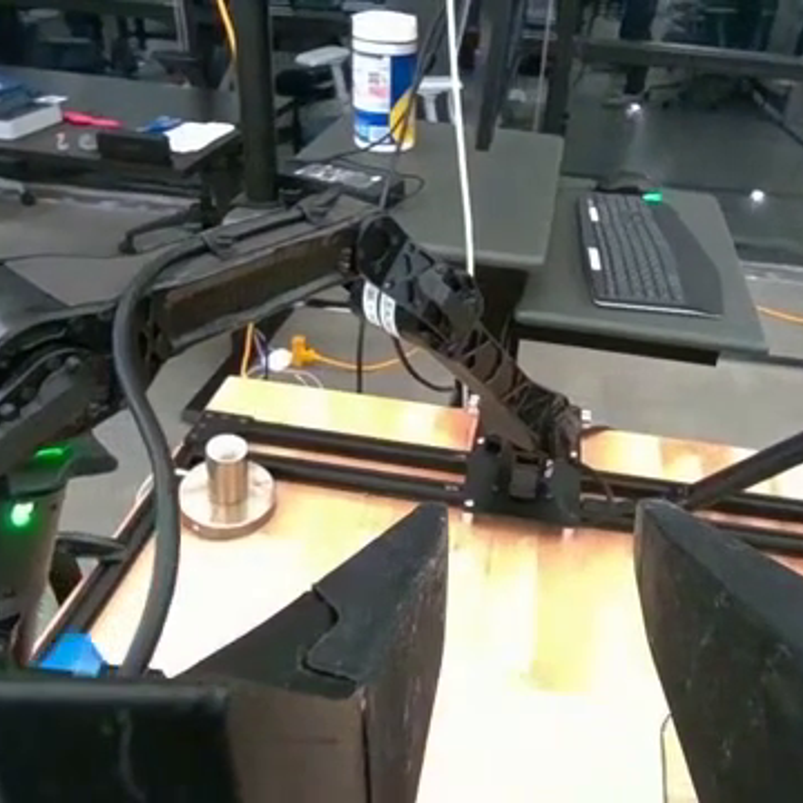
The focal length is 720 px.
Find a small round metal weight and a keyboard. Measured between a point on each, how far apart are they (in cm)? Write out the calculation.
Small round metal weight: at (228, 487), depth ~ 73.1 cm
Keyboard: at (650, 266), depth ~ 114.3 cm
Gap across the image ~ 61.9 cm
Depth gap = 114.3 - 73.1 = 41.2 cm
Straight-line distance = sqrt(gap across the image**2 + depth gap**2) = sqrt(61.9**2 + 41.2**2) = 74.4 cm
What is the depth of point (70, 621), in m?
0.628
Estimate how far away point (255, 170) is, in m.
1.052
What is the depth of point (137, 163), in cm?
186.5
